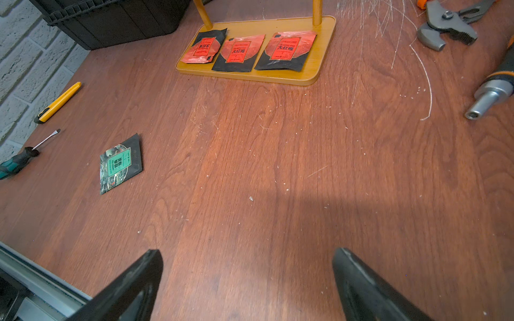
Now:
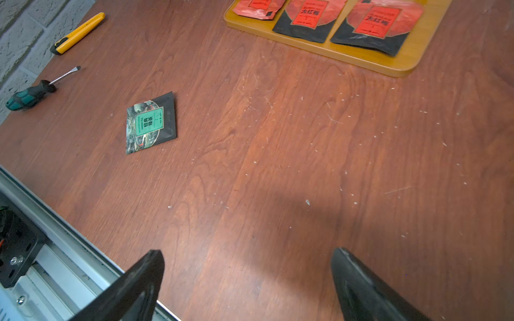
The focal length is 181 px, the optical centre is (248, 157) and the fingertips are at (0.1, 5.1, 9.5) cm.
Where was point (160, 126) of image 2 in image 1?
[128, 163]
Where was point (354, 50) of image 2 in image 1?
[272, 72]
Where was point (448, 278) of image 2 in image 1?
[362, 233]
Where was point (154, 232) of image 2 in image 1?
[126, 258]
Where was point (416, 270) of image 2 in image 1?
[338, 233]
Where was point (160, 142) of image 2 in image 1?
[129, 178]
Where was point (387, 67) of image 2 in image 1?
[298, 80]
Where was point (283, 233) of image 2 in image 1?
[234, 229]
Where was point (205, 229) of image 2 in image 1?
[170, 244]
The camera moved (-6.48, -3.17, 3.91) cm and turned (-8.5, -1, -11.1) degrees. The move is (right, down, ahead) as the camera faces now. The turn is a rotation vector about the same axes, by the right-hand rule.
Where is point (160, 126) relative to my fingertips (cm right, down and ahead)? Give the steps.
Match in image 1: (128, 163)
Lens distortion: small
With the camera's turn undone = (128, 163) rotated by (8.5, 1, 11.1) degrees = (134, 113)
Shift in x = 134 − 160 = -26 px
Pixels from centre = 134 − 248 = -114 px
Depth = (focal length × move right − pixels from centre × move ahead) ÷ shift = (181 × (-6.48) − (-114) × 3.91) ÷ (-26) = (-1172.88 − (-445.74)) ÷ (-26) = -727.14 ÷ (-26) = 28.0 cm
Right of the camera ≈ -13.6 cm
Down from the camera ≈ -4.5 cm
Offset = (right, down, depth) − fingertips = (-13.6, -4.5, 28.0) − (0.1, 5.1, 9.5) = (-13.7, -9.6, 18.5) cm
Would closing now pinch that exact spot? no
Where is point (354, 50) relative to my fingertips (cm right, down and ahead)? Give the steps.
Match in image 1: (272, 72)
Lens distortion: small
With the camera's turn undone = (272, 72) rotated by (8.5, 1, 11.1) degrees = (297, 44)
Shift in x = 297 − 354 = -57 px
Pixels from centre = 297 − 248 = 49 px
Depth = (focal length × move right − pixels from centre × move ahead) ÷ shift = (181 × (-6.48) − 49 × 3.91) ÷ (-57) = (-1172.88 − 191.59) ÷ (-57) = -1364.47 ÷ (-57) = 23.9 cm
Right of the camera ≈ 14.1 cm
Down from the camera ≈ -13.2 cm
Offset = (right, down, depth) − fingertips = (14.1, -13.2, 23.9) − (0.1, 5.1, 9.5) = (14.0, -18.3, 14.4) cm
Would closing now pinch that exact spot? no
